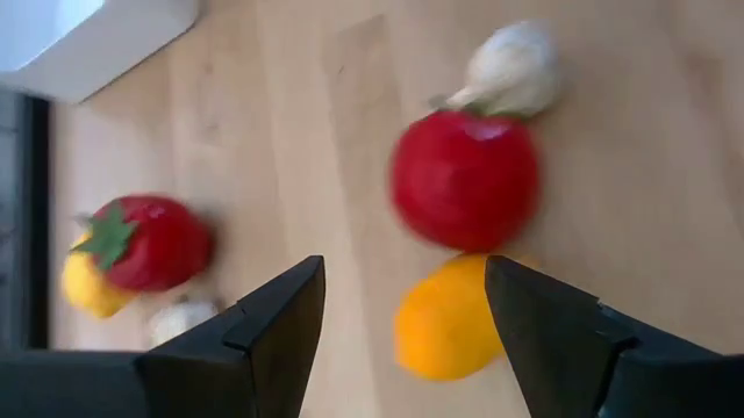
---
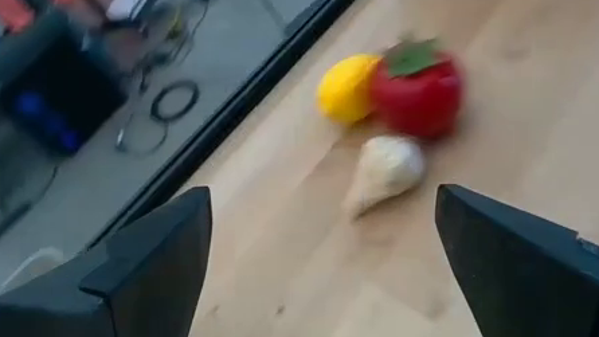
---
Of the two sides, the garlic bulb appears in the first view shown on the right.
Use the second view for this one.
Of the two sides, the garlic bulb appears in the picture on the right.
